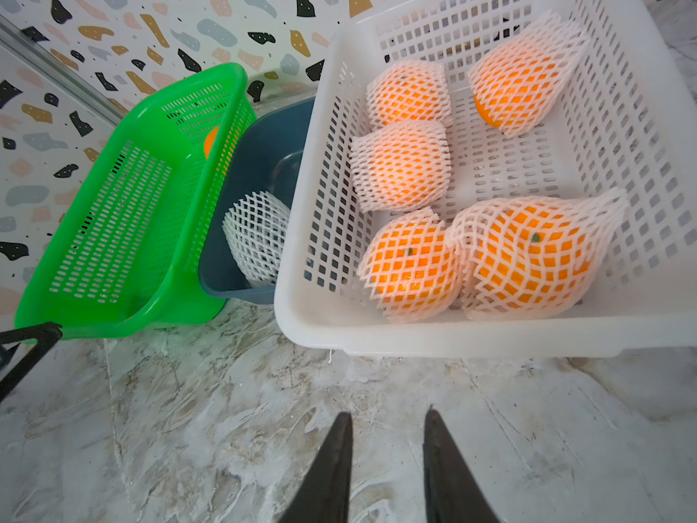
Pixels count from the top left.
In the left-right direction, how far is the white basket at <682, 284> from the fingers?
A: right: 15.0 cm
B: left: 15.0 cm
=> A
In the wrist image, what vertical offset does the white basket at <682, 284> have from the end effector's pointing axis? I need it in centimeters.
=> Up: 1.0 cm.
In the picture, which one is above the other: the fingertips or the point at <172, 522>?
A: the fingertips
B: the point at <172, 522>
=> A
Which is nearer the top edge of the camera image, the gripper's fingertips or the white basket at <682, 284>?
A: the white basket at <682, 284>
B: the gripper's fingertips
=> A
